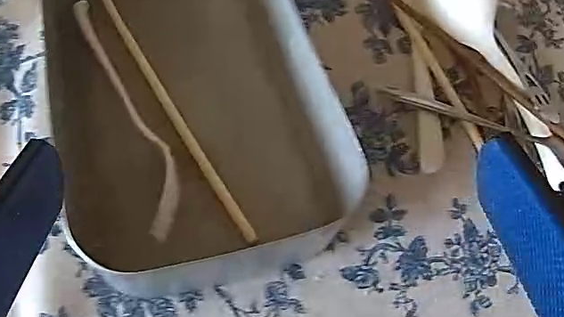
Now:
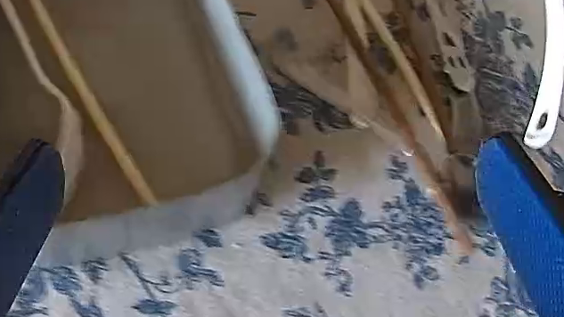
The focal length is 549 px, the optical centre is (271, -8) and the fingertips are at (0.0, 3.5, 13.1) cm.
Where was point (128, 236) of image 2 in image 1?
[223, 271]
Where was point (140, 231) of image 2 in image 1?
[234, 266]
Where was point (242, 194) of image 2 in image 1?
[327, 233]
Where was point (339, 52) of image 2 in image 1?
[408, 103]
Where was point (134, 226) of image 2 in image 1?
[230, 262]
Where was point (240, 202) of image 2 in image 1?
[323, 240]
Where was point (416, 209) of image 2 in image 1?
[473, 245]
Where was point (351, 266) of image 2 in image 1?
[417, 295]
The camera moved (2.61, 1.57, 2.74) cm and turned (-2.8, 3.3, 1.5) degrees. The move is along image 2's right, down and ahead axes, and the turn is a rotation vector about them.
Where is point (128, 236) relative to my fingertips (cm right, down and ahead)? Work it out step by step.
In image 1: (223, 271)
Lens distortion: too large to triangulate
Depth ≈ 18.2 cm
Right of the camera ≈ -5.2 cm
Down from the camera ≈ 8.9 cm
Offset = (right, down, depth) - fingertips = (-5.2, 8.9, 18.2) - (0.0, 3.5, 13.1) = (-5.2, 5.4, 5.1) cm
Would closing now pinch that exact spot? no
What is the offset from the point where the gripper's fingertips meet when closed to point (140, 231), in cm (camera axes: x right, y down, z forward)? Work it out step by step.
In image 1: (234, 266)
Lens distortion: too large to triangulate
Depth ≈ 18.0 cm
Right of the camera ≈ -4.7 cm
Down from the camera ≈ 8.6 cm
Offset = (right, down, depth) - fingertips = (-4.7, 8.6, 18.0) - (0.0, 3.5, 13.1) = (-4.7, 5.1, 4.9) cm
Would closing now pinch that exact spot? no
